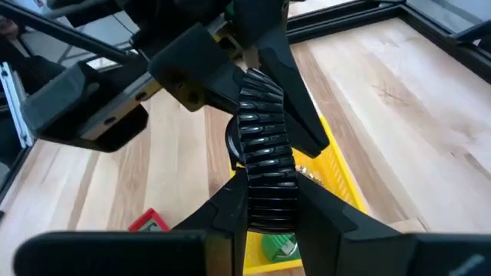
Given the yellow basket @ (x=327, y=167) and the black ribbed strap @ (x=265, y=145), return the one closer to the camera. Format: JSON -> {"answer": "black ribbed strap"}
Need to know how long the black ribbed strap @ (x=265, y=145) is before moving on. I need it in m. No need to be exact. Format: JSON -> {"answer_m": 0.07}
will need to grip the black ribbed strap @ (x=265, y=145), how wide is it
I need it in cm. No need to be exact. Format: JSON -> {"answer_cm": 2}
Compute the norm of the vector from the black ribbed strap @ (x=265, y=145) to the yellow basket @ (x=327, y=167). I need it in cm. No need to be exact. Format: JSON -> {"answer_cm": 20}
